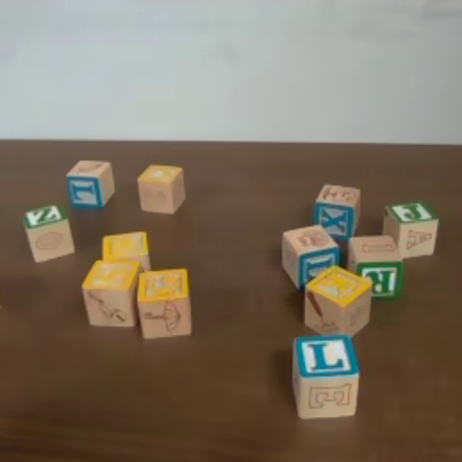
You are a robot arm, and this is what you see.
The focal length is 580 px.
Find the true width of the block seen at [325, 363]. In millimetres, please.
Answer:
around 32 millimeters
